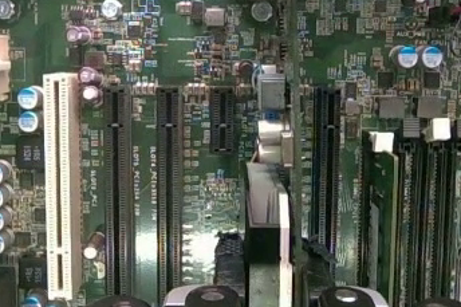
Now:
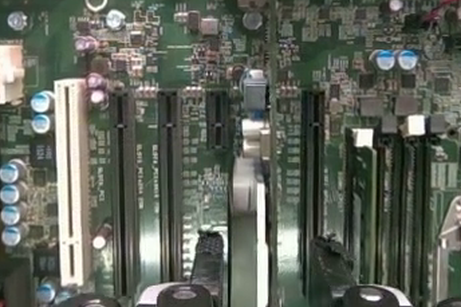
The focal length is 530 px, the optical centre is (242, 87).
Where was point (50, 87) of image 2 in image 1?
[38, 82]
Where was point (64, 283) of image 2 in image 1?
[52, 296]
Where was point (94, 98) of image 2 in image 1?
[87, 94]
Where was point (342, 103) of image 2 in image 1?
[359, 104]
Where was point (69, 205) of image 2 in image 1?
[57, 211]
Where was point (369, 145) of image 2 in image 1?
[389, 150]
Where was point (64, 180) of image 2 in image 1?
[53, 183]
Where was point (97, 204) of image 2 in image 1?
[89, 210]
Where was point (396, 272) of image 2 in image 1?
[415, 289]
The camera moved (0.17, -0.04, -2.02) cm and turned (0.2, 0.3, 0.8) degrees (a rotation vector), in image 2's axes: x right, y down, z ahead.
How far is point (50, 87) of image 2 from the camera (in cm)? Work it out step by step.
Same point in image 1: (38, 82)
Lens distortion: small
Corrected for the turn = (38, 82) rotated by (-0.2, -0.3, -0.8) degrees = (35, 87)
Shift in x = 35 − 50 = -15 px
Pixels from centre = 35 − 242 = -207 px
Depth = (focal length × move right − pixels from centre × move ahead) ÷ shift = (530 × 0.17 − (-207) × (-2.02)) ÷ (-15) = (90.1 − 418.14) ÷ (-15) = -328.04 ÷ (-15) = 21.9 cm
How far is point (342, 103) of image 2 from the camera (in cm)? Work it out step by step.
Same point in image 1: (359, 104)
Lens distortion: small
Corrected for the turn = (359, 104) rotated by (-0.2, -0.3, -0.8) degrees = (356, 104)
Shift in x = 356 − 342 = 14 px
Pixels from centre = 356 − 242 = 114 px
Depth = (focal length × move right − pixels from centre × move ahead) ÷ shift = (530 × 0.17 − 114 × (-2.02)) ÷ 14 = (90.1 − (-230.28)) ÷ 14 = 320.38 ÷ 14 = 22.9 cm
